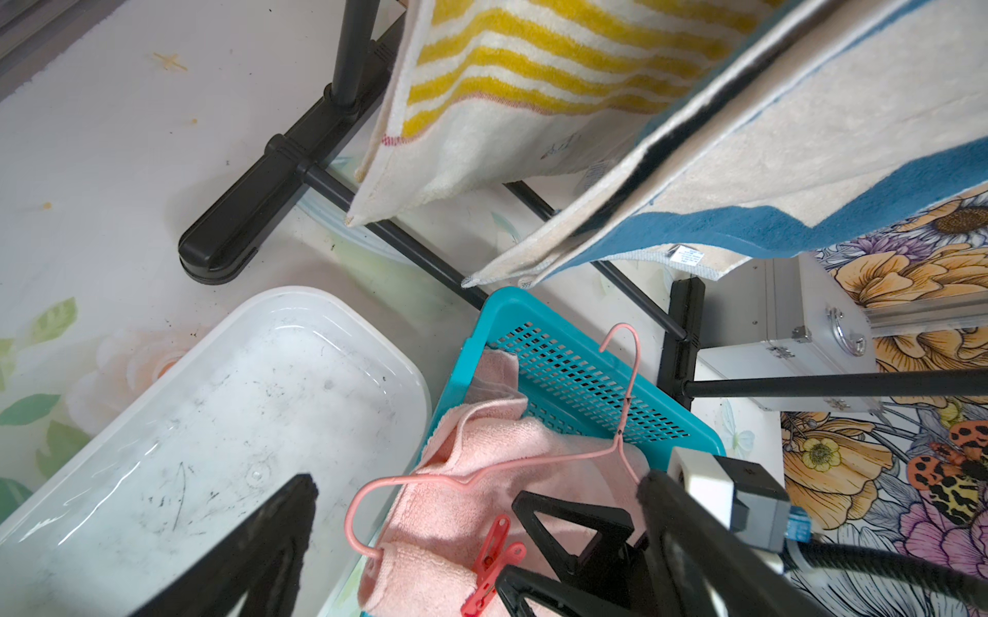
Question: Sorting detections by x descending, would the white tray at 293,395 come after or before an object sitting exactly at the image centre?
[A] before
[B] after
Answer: B

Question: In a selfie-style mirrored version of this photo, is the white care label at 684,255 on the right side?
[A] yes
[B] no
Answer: B

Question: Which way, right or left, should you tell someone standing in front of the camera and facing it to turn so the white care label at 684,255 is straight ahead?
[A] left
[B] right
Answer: A

